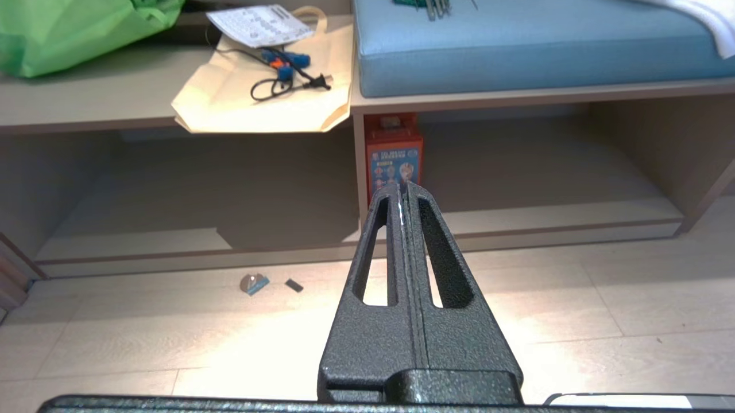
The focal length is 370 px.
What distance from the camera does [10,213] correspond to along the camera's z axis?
810mm

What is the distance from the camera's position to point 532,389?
70.3 cm

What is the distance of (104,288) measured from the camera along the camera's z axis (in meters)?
0.88

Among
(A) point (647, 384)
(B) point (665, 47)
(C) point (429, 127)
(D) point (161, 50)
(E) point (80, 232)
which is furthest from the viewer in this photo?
(C) point (429, 127)

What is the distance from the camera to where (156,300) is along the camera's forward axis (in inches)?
33.85

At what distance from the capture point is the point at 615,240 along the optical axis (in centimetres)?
95.1

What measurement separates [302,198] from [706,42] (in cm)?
87.1

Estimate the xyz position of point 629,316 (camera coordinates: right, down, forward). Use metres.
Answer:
(0.565, 0.236, 0.811)

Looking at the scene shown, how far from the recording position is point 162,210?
38.21 inches

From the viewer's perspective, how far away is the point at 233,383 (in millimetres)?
722

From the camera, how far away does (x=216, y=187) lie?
102.4cm

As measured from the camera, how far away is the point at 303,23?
0.92 metres

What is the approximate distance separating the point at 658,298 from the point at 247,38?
3.527ft

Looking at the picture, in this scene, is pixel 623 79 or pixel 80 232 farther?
pixel 80 232

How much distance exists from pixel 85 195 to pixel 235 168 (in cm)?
40.7

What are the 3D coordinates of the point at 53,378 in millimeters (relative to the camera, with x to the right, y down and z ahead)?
(-635, 341, 734)

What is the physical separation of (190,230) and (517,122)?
3.362 ft

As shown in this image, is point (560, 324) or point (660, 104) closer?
point (560, 324)

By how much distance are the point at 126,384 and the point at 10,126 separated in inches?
20.23

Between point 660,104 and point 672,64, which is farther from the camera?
point 660,104

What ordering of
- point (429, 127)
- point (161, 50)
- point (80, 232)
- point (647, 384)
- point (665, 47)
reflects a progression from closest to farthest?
point (665, 47)
point (647, 384)
point (161, 50)
point (80, 232)
point (429, 127)

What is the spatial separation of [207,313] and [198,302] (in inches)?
1.61

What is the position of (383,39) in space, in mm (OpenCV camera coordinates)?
(21, -283, 624)
